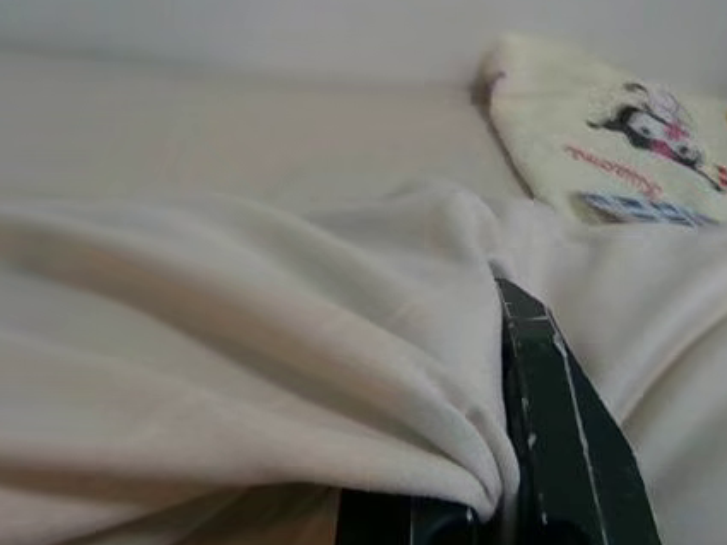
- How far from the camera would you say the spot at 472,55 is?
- 36.2 in
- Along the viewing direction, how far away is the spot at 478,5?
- 34.2 in
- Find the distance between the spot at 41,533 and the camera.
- 3.1 in
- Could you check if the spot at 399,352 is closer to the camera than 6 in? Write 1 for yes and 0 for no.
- 1
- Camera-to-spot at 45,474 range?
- 3.0 in
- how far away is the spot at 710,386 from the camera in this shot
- 4.0 in
